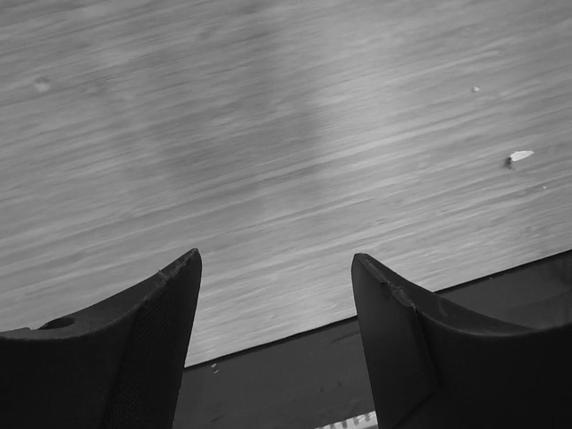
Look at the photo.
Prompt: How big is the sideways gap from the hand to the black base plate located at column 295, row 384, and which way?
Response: Maybe 1.0 centimeters to the right.

